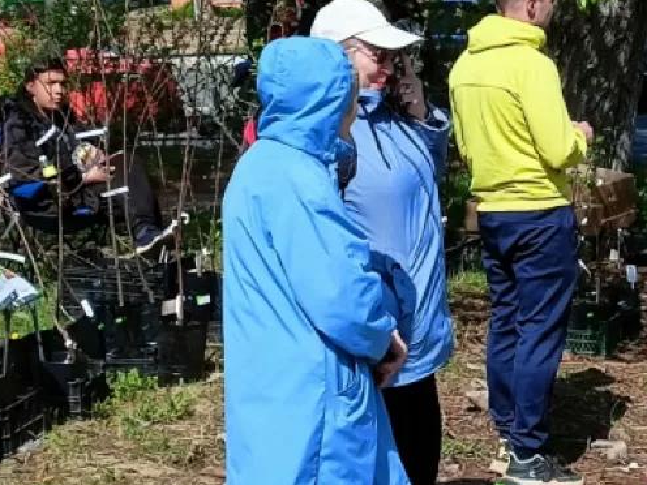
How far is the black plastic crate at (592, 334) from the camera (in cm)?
722.7
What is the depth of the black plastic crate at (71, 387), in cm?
628.5
